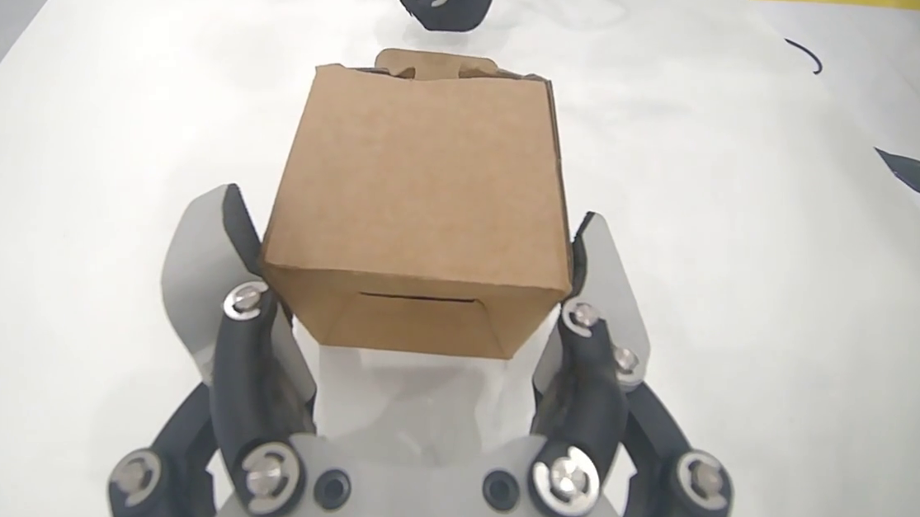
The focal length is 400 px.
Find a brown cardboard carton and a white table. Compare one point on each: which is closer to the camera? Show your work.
Brown cardboard carton: pixel (415, 199), depth ≈ 10.3 cm
White table: pixel (124, 101), depth ≈ 24.1 cm
Comparison: 10.3 < 24.1
Answer: brown cardboard carton
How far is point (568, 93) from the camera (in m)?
0.254
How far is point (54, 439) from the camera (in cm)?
14.2
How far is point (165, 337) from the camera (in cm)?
16.5
